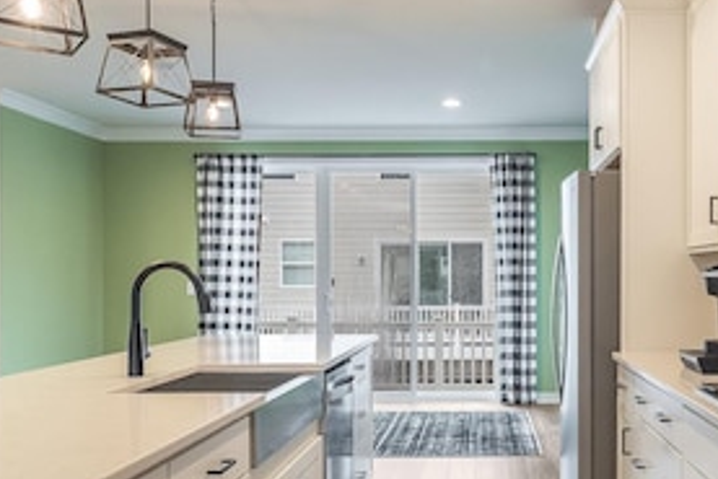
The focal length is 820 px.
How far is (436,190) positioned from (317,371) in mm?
5072

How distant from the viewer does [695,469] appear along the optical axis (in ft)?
6.54

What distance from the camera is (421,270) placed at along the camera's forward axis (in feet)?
25.9

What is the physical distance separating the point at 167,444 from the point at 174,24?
3.61m

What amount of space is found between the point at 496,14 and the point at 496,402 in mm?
4229

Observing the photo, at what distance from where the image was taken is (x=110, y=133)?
324 inches

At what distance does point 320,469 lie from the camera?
10.1ft

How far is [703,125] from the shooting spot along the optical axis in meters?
2.98

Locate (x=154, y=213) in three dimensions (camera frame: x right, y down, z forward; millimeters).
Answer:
(-1847, -210, 8156)

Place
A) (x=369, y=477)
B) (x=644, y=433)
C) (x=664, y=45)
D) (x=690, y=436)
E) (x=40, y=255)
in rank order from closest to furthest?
1. (x=690, y=436)
2. (x=644, y=433)
3. (x=664, y=45)
4. (x=369, y=477)
5. (x=40, y=255)

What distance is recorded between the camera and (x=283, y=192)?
26.5ft

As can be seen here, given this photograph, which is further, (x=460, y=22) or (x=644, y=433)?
(x=460, y=22)

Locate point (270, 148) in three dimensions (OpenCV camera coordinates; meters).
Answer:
(-0.76, -0.81, 7.94)

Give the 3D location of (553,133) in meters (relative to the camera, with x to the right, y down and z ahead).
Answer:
(1.80, -0.97, 7.43)

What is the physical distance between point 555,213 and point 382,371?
225 centimetres

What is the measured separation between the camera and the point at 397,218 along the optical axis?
7936mm

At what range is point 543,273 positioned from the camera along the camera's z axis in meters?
7.39

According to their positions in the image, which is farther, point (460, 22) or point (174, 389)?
point (460, 22)

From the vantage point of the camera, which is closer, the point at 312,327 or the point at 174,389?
the point at 174,389

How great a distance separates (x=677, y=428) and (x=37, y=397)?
5.77 ft

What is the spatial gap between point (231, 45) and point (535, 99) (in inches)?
92.1

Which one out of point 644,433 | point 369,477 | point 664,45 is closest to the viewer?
point 644,433

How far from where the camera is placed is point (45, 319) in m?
7.35
